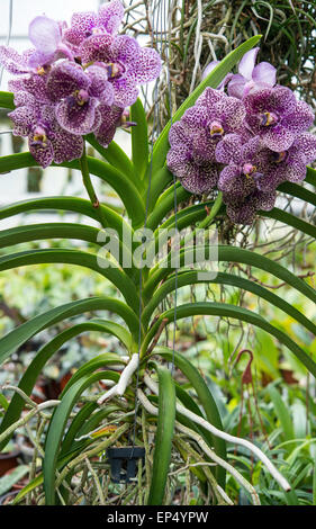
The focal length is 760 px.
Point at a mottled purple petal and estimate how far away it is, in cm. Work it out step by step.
Position in the image: (78, 116)
Edge pixels: (55, 111), (100, 119)
Size in the image = sqrt((100 - 55)**2 + (119 - 111)**2) = 46 px
Real size ~ 4.9 cm
Distance = focal length * real size / size in the image = 760 * 4.9 / 46 = 81.0 cm
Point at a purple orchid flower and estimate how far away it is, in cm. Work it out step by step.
Position in the image: (202, 139)
Edge pixels: (182, 185), (223, 92)
Size in the image = sqrt((223 - 182)**2 + (185 - 92)**2) = 102 px
Real size ~ 11.8 cm
Distance = focal length * real size / size in the image = 760 * 11.8 / 102 = 87.9 cm
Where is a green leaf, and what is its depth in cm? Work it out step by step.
Position in the image: (204, 401)
Edge pixels: (165, 313), (224, 489)
Size in the image = sqrt((224 - 165)**2 + (489 - 313)**2) = 186 px
Real size ~ 22.8 cm
Distance = focal length * real size / size in the image = 760 * 22.8 / 186 = 93.2 cm
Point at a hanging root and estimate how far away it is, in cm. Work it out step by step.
Position in the image: (225, 437)
Edge pixels: (144, 379), (290, 486)
Size in the image = sqrt((290 - 144)**2 + (486 - 379)**2) = 181 px
Real size ~ 20.0 cm
Distance = focal length * real size / size in the image = 760 * 20.0 / 181 = 84.0 cm
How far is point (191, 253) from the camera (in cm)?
91.1
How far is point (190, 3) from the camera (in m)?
1.097
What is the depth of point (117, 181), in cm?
91.5
